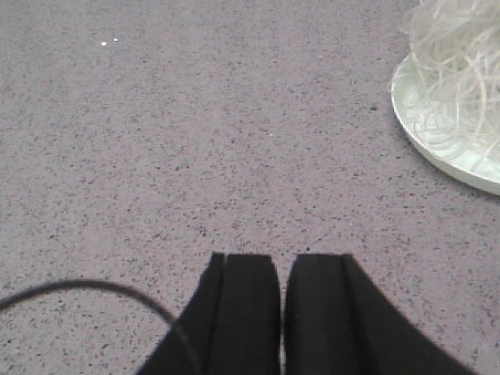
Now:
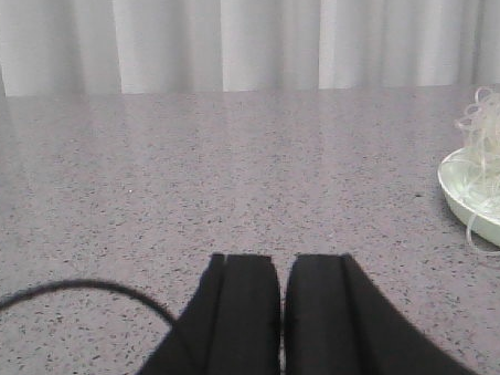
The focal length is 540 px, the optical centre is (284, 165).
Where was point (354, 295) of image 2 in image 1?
on the gripper
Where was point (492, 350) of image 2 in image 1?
[436, 295]
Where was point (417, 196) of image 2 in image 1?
[373, 109]
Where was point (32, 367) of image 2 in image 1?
[51, 362]
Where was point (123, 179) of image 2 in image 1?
[81, 117]
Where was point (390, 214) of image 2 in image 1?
[347, 137]
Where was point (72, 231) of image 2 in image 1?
[48, 197]
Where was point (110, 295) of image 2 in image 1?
[102, 274]
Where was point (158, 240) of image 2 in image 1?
[133, 199]
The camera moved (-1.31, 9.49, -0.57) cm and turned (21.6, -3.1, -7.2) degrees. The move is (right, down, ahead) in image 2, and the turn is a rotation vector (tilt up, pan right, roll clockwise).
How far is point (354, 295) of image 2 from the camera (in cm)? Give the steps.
Same point in image 1: it moves with the camera, so can't triangulate
Estimated depth: about 9.6 cm
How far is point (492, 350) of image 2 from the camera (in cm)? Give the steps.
Same point in image 1: (436, 295)
Lens distortion: small
Corrected for the turn = (436, 295) rotated by (-21.6, 3.1, 7.2) degrees = (466, 576)
Disparity in y = 576 - 350 = 226 px
Pixels from centre = 576 - 165 = 411 px
Depth = (focal length * move down - pixels from centre * move ahead) / disparity = (540 * 9.49 - 411 * (-0.57)) / 226 = (5124.6 - (-234.27)) / 226 = 5358.87 / 226 = 23.7 cm
